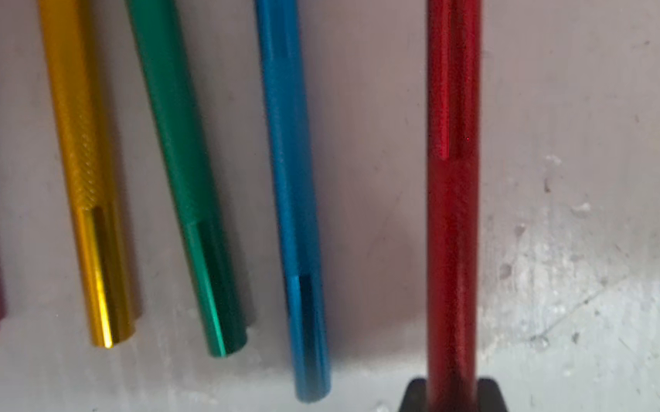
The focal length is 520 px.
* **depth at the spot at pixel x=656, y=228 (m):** 0.105
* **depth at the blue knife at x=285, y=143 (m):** 0.101
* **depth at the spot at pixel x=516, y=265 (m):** 0.110
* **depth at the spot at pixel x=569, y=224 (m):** 0.106
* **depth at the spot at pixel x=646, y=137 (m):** 0.098
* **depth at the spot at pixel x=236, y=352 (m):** 0.115
